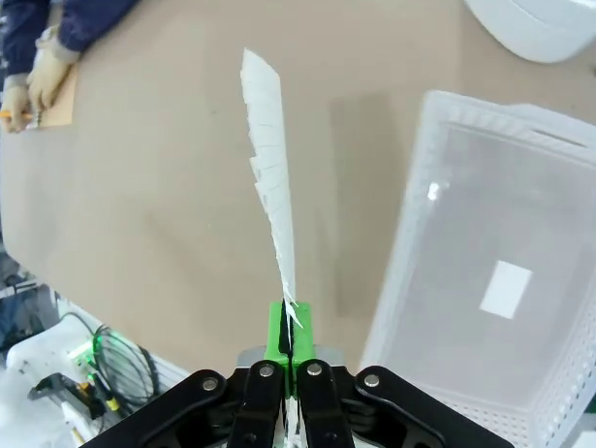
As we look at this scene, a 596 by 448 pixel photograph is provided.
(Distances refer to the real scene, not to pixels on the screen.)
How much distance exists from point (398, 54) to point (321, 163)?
5.07 inches

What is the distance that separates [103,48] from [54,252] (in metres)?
0.404

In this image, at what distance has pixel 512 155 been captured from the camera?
26.2 centimetres

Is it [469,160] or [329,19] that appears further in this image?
[329,19]

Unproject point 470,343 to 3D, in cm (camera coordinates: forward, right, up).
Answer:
(30.1, 16.8, -11.6)

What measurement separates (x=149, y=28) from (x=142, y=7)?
1.78 inches

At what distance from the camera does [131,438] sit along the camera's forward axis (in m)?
0.067

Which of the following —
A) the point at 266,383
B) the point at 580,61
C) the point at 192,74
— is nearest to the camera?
the point at 266,383

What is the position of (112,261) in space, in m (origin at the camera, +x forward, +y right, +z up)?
(0.498, -0.290, -0.058)

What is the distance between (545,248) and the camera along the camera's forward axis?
0.260 m

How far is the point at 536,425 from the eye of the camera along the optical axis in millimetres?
261

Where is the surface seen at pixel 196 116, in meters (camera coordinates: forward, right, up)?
(0.388, -0.119, 0.125)

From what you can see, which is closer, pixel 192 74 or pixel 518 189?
pixel 518 189

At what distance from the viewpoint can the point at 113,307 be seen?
52.2cm

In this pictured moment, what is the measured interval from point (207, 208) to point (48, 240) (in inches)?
17.43

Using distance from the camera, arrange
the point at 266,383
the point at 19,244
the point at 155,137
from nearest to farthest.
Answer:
the point at 266,383, the point at 155,137, the point at 19,244

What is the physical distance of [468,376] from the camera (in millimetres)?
306

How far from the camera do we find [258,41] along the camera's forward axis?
0.342 meters

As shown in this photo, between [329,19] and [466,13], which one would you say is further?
[329,19]

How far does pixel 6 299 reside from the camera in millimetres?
2035

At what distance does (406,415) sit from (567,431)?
0.915ft

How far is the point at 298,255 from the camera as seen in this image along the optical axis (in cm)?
36.4

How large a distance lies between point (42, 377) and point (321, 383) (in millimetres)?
940
